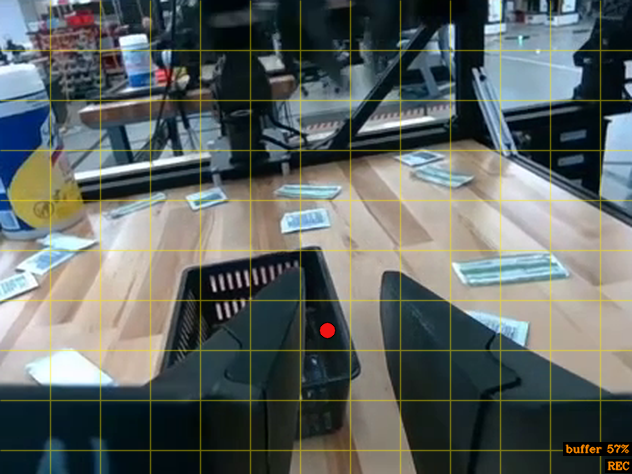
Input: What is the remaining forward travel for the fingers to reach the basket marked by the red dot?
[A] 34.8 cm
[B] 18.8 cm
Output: [B] 18.8 cm
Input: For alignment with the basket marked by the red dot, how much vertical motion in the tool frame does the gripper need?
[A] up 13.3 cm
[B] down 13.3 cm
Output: [B] down 13.3 cm
